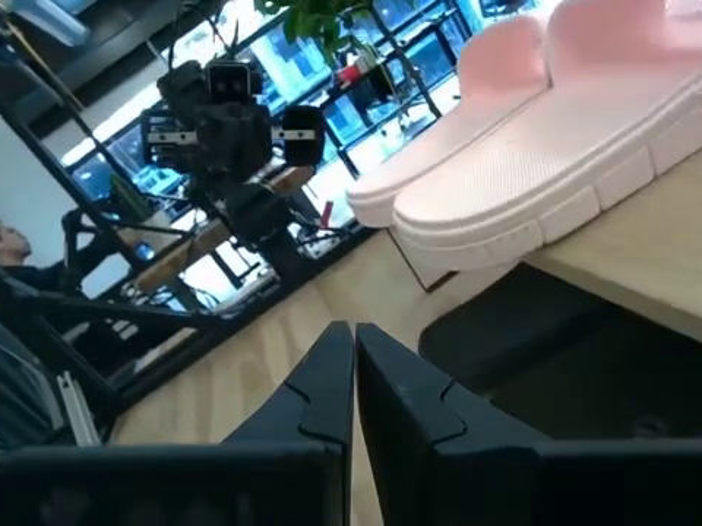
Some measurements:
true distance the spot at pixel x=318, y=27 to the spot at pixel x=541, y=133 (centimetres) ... 42
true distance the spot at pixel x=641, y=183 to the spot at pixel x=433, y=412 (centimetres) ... 17
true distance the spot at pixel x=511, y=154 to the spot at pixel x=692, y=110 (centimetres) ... 6
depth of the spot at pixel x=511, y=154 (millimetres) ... 217
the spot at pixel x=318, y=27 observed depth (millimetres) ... 556
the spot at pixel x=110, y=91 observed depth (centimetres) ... 352
